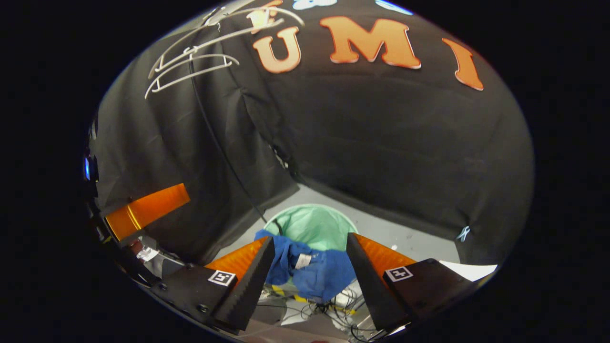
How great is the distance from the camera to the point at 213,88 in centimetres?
66.0

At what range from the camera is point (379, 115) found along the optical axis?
21.24 inches

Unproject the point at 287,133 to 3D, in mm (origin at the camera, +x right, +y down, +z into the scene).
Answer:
(-122, -298, 914)

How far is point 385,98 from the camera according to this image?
1.563 ft

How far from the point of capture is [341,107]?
61.0cm

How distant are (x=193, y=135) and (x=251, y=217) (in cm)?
75.0

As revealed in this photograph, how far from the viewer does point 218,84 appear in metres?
0.667

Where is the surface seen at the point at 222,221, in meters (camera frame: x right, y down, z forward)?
(-0.606, 0.383, 0.937)

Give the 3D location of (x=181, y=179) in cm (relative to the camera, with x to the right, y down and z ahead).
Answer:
(-74.6, 2.8, 68.3)

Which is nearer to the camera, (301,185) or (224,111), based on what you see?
(224,111)

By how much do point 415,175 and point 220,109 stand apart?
1161mm

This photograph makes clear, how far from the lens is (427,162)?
0.515m

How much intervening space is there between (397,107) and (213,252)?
154.0 cm

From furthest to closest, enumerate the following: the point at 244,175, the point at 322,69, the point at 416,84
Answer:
the point at 244,175 > the point at 322,69 > the point at 416,84

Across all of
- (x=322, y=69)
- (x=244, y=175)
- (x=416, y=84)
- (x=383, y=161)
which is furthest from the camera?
(x=244, y=175)

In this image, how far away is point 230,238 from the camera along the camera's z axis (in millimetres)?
949

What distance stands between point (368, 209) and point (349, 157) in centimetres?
40.5

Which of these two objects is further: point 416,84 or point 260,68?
point 260,68

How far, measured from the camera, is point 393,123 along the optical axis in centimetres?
52.2

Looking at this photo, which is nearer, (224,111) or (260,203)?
(224,111)

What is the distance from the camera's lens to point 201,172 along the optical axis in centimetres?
76.3

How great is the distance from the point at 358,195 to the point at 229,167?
834 mm

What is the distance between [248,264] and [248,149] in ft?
3.179
